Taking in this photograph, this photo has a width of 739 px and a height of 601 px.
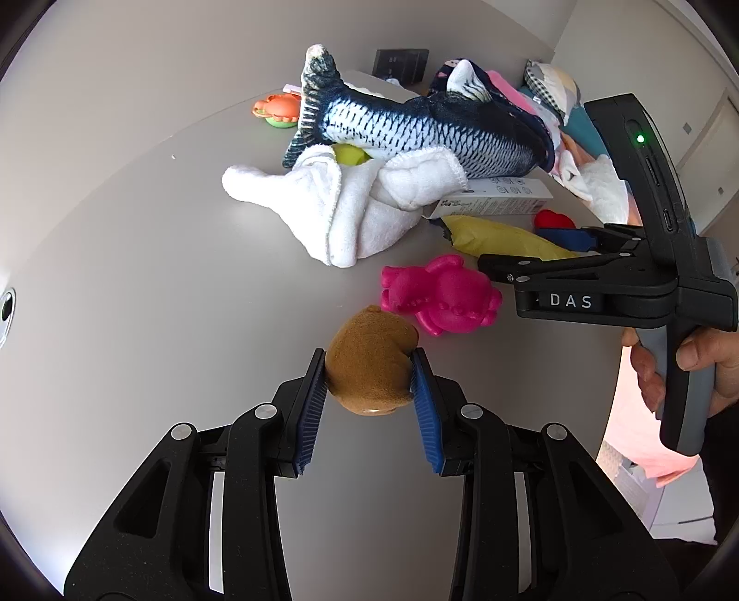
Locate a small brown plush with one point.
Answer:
[370, 370]

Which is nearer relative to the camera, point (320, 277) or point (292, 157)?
point (320, 277)

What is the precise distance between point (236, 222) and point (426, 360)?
0.512ft

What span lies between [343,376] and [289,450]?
0.04 meters

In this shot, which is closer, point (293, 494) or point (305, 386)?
point (305, 386)

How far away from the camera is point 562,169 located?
2.403ft

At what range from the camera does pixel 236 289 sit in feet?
0.51

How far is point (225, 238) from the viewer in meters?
0.17

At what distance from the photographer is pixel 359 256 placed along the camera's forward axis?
16.4cm

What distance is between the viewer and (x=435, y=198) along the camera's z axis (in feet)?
0.48

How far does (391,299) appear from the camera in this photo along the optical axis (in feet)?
0.48

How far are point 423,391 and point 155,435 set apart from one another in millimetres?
142

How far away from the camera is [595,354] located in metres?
0.18

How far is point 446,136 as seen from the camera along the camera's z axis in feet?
0.51

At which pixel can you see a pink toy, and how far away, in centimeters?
(439,296), 14.4 centimeters

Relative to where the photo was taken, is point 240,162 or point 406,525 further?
point 240,162

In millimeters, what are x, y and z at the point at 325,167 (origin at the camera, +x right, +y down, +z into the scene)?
(-24, -66, 137)

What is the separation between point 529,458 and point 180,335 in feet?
0.56

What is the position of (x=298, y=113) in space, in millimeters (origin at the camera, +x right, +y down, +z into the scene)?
(-70, -173, 228)
